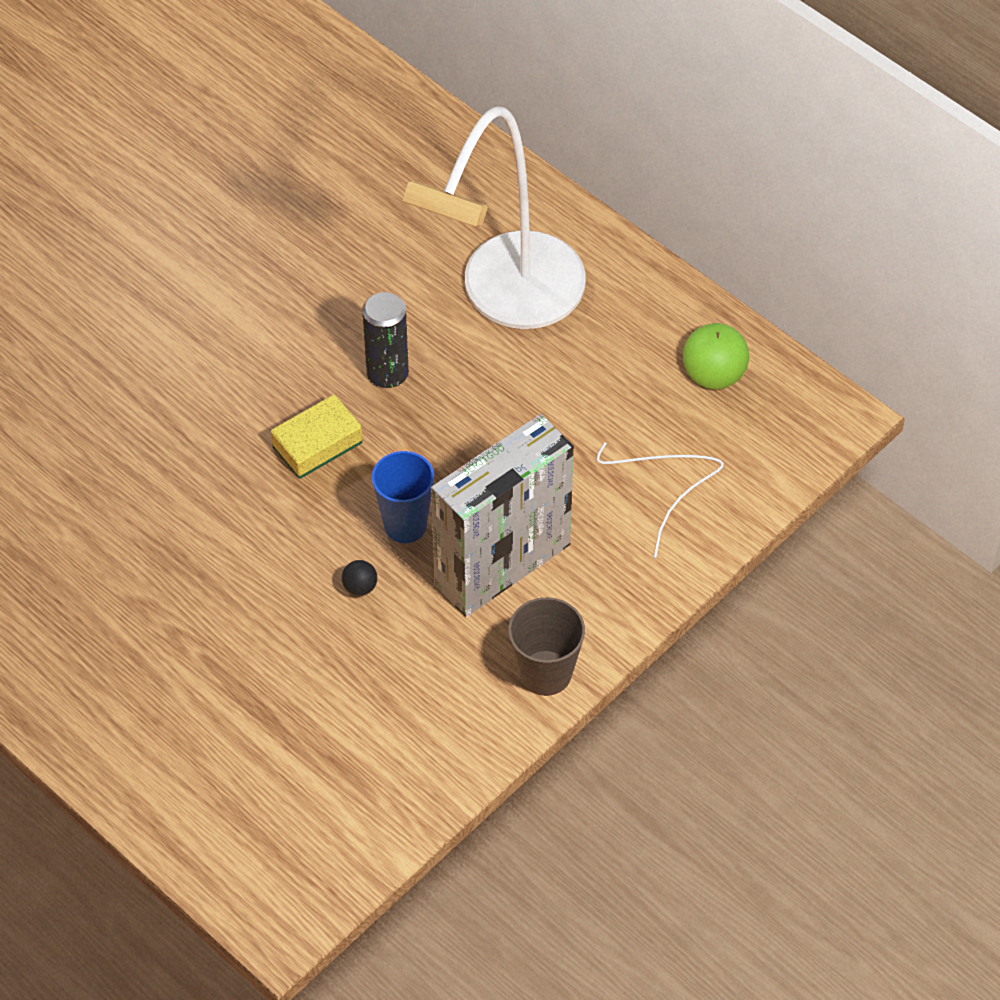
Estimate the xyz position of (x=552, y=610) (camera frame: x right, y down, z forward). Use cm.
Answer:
(6.0, 12.7, 327.1)

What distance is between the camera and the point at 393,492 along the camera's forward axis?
3.413m

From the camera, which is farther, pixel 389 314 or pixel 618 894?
pixel 618 894

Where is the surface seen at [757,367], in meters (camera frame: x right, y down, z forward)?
(0.323, -0.166, 3.566)

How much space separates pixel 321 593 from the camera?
3377 millimetres

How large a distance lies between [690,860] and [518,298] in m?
0.869

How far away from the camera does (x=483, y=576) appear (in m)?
3.314

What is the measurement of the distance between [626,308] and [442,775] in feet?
2.334

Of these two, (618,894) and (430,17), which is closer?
(618,894)

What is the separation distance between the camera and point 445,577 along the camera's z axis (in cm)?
333.7

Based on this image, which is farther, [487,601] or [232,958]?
[487,601]

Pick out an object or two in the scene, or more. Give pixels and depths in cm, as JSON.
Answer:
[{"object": "cup", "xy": [403, 494], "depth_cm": 342.1}, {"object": "ball", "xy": [359, 577], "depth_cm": 334.2}]

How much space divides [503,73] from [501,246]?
2.493 feet

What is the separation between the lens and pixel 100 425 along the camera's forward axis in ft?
11.534

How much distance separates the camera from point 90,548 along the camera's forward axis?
3.413 metres

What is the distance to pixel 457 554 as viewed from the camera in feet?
10.704

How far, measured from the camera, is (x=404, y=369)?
3.529 m

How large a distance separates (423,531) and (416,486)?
0.056 metres
